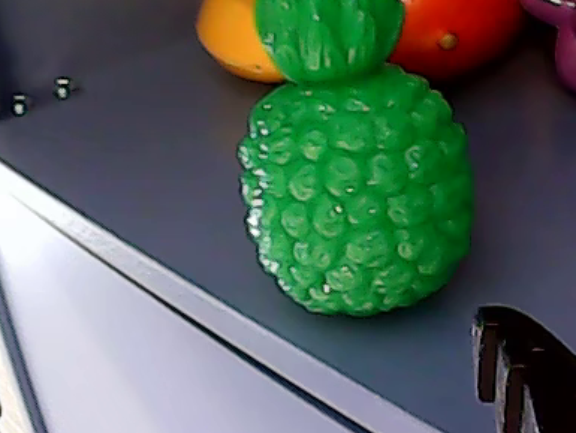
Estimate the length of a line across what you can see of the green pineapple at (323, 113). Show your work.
True size ≈ 3.5 cm
Endpoints: (248, 125), (440, 95)
Size in pixels = sqrt((440 - 248)^2 + (125 - 95)^2) = 194 px
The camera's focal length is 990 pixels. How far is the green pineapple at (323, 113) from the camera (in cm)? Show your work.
Distance from the camera = focal length * true size / size in pixels = 990 * 3.5 / 194 = 17.9 cm
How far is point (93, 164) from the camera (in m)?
0.267
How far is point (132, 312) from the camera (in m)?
0.244
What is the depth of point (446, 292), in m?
0.195
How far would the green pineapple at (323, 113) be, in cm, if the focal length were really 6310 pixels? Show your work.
Distance from the camera = focal length * true size / size in pixels = 6310 * 3.5 / 194 = 113.8 cm
